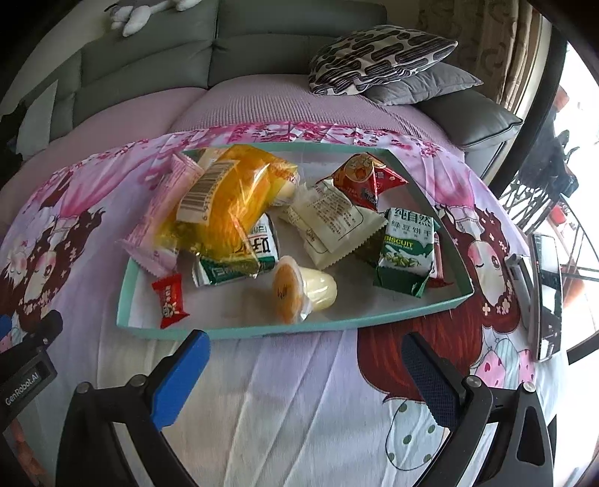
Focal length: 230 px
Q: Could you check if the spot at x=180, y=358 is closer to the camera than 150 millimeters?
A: Yep.
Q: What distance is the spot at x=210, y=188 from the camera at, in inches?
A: 4.9 inches.
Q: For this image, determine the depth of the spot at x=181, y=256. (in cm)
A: 18.9 centimeters.
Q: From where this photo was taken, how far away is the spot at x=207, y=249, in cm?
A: 13.5 centimeters.
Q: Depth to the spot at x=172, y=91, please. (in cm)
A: 58.7 centimeters.
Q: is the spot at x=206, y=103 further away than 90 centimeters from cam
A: Nope.
